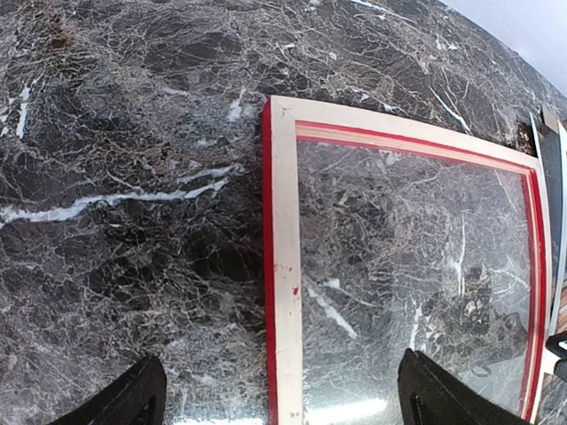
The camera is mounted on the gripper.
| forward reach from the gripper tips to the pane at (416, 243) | 4.8 inches |
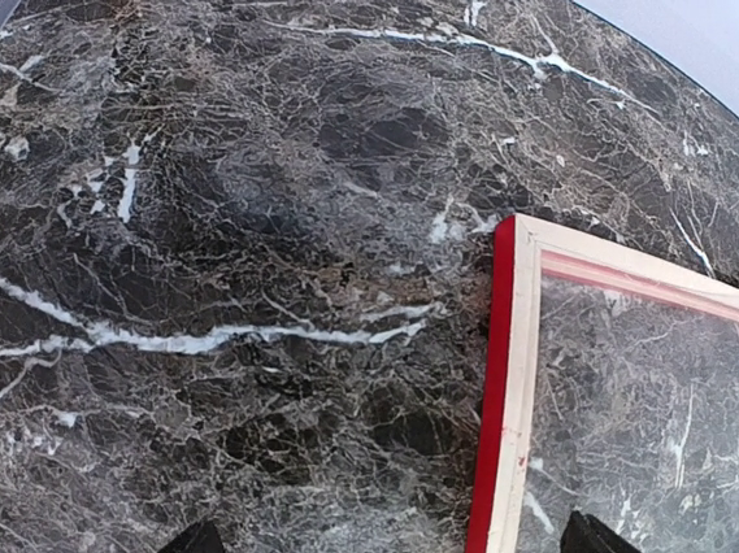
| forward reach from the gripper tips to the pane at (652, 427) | 4.9 inches |
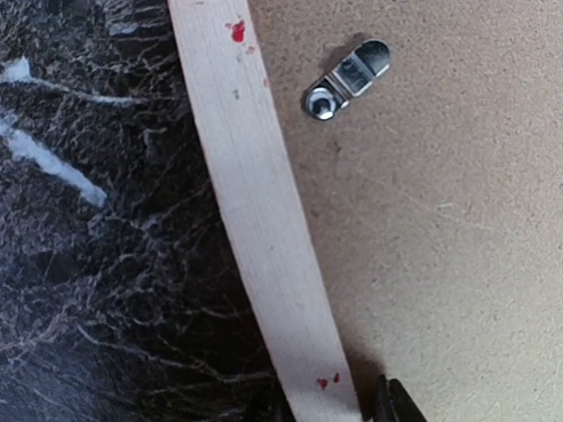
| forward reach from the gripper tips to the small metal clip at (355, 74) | 1.2 inches |
